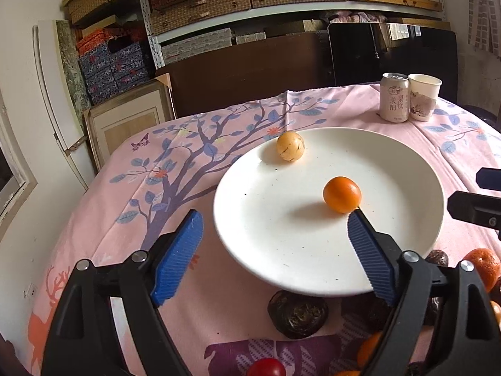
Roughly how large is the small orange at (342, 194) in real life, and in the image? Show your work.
Physical span ≈ 3.6 cm
Edge pixels: (333, 209), (352, 180)
Span in pixels = √((352 − 333)² + (209 − 180)²) = 35 px
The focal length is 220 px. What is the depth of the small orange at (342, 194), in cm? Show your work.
Distance from the camera = focal length × physical span / span in pixels = 220 × 3.6 / 35 = 22.6 cm
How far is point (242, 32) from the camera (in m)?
1.098
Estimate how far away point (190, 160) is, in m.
0.374
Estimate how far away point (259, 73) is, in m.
1.075
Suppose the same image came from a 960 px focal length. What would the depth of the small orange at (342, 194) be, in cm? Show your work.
Distance from the camera = focal length × physical span / span in pixels = 960 × 3.6 / 35 = 98.7 cm
